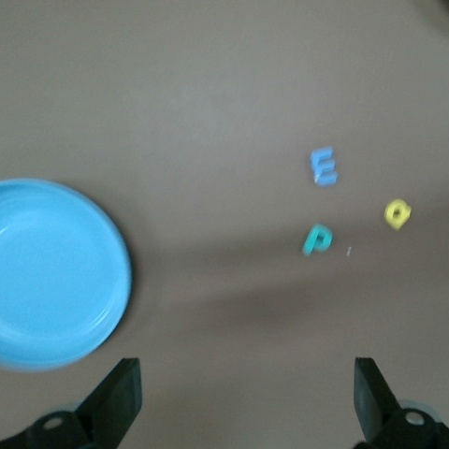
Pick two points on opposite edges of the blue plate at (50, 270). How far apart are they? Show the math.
True span ~ 19.9 cm
Opposite edges: (50, 182), (50, 368)
Span in pixels = 368 - 182 = 186 px
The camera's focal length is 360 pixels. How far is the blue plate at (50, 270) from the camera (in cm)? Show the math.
Distance from the camera = focal length * true span / span in pixels = 360 * 19.9 / 186 = 38.5 cm
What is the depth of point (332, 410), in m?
0.45
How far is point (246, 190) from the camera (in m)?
0.40
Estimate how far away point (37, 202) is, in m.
0.37
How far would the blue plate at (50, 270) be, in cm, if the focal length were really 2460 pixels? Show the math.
Distance from the camera = focal length * true span / span in pixels = 2460 * 19.9 / 186 = 263.2 cm
